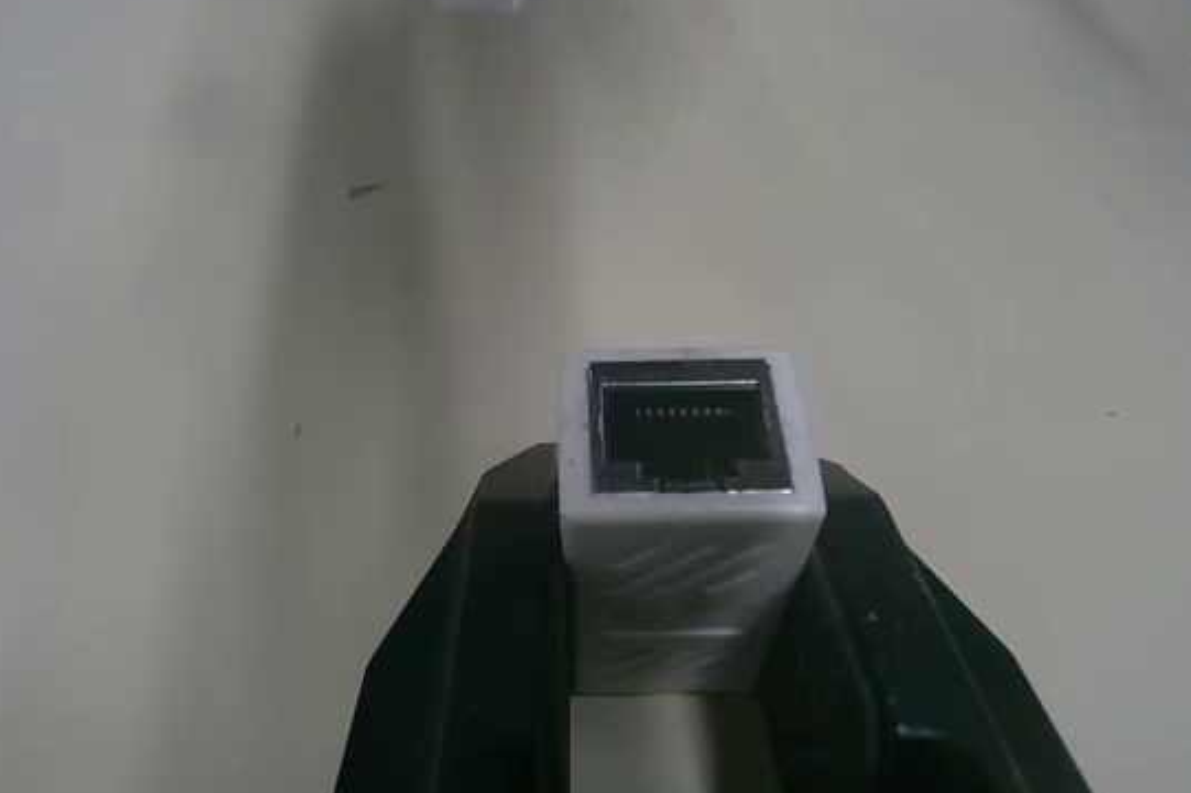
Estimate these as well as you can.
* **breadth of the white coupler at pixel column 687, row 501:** 2.1 cm
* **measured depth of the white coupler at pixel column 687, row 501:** 6.8 cm
